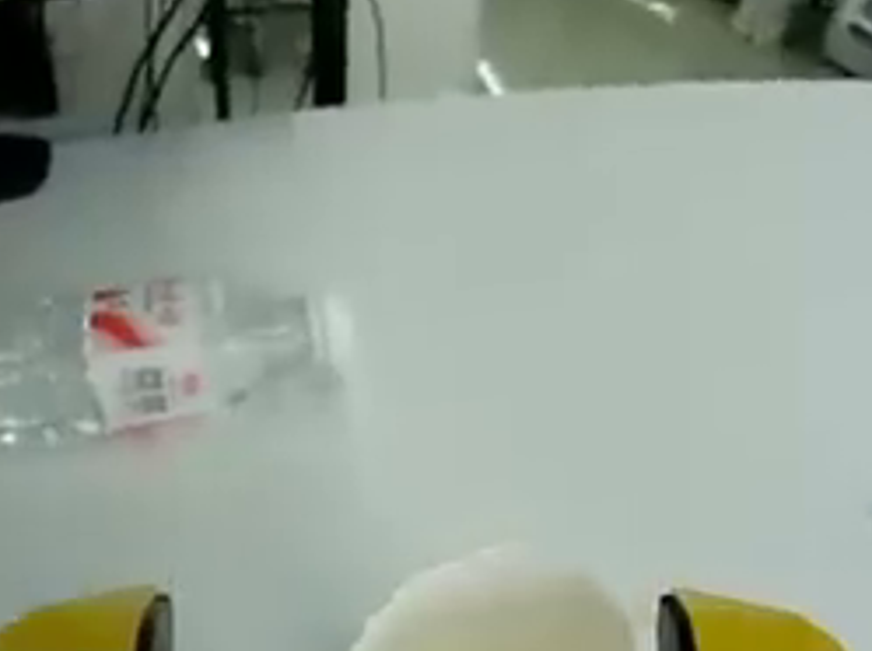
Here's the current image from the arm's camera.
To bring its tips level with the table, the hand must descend 0.131 meters.
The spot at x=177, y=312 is 0.054 meters above the table.
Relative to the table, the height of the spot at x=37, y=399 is 0.017 meters.
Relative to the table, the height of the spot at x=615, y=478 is 0.000 meters.
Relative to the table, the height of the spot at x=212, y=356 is 0.041 meters.
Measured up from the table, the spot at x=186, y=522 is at 0.000 meters.
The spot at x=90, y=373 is 0.041 meters above the table.
